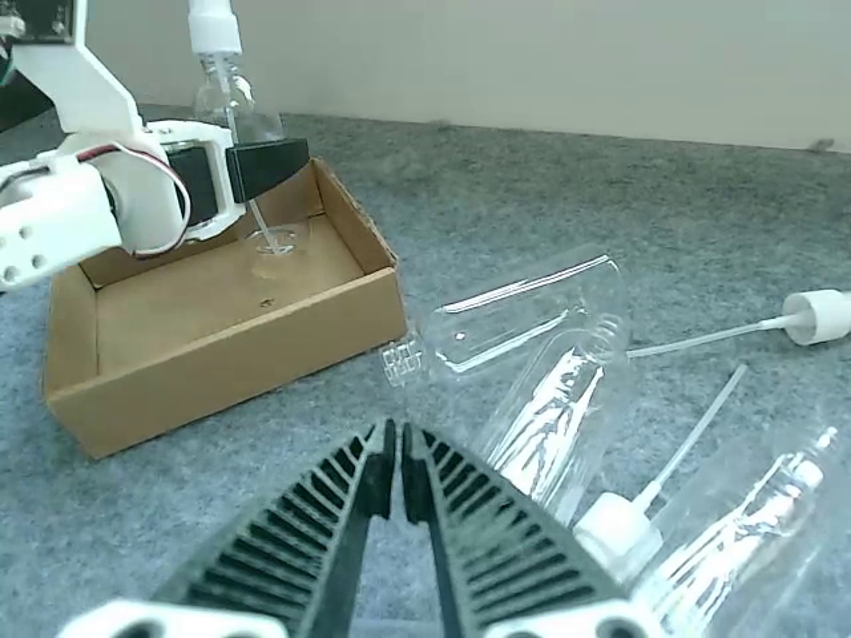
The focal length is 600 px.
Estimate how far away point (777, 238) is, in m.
0.324
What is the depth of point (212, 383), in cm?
26.3
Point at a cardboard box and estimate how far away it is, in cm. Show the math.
Location: (270, 328)
Opposite edges: (44, 376), (380, 238)
Size in the image = sqrt((380 - 44)^2 + (376 - 238)^2) = 363 px
True size ≈ 15.7 cm
Distance from the camera = focal length * true size / size in the image = 600 * 15.7 / 363 = 26.0 cm
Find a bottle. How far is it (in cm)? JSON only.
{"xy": [746, 528], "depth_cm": 20.7}
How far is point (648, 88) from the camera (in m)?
0.410
